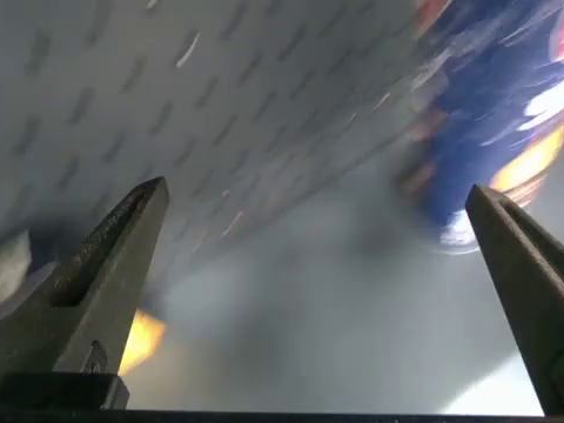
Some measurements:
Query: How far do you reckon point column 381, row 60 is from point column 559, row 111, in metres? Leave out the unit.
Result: 0.112
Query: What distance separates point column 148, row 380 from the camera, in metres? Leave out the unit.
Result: 0.237
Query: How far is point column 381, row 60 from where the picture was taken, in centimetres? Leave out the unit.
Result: 23.5
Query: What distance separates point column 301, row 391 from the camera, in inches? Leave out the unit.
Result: 8.4
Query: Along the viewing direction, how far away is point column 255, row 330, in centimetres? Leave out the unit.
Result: 23.8
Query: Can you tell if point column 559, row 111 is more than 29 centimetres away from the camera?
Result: No
